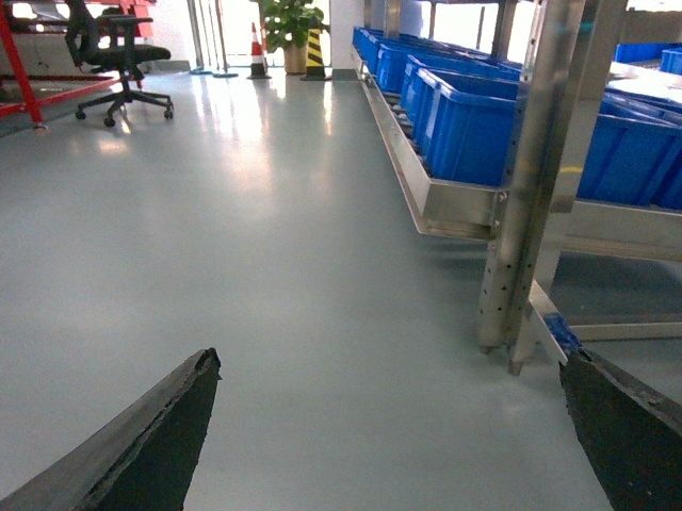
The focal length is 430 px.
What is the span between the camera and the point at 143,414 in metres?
0.075

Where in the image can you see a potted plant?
(290,21)

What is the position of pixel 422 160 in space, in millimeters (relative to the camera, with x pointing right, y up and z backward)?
(160, 225, -920)

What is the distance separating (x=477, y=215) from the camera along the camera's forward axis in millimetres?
813

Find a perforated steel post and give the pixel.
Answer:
(528, 192)

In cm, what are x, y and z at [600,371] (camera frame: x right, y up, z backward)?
(5.3, -2.3, -9.0)

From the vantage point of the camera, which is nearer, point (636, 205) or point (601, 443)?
point (601, 443)

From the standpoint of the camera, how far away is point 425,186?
2.616 ft

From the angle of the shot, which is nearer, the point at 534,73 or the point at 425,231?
the point at 534,73

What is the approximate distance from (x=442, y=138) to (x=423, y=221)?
16.3 centimetres

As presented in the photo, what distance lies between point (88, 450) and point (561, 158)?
0.709m

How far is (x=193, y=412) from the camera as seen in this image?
8.6 centimetres

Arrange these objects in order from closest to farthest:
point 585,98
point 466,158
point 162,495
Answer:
point 162,495
point 585,98
point 466,158

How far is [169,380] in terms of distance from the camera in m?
0.085

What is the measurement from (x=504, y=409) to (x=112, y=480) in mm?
842

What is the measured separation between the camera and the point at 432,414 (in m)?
0.783

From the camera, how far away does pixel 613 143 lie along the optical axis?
800mm

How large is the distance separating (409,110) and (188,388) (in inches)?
51.58

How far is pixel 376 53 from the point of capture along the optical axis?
194.2 cm
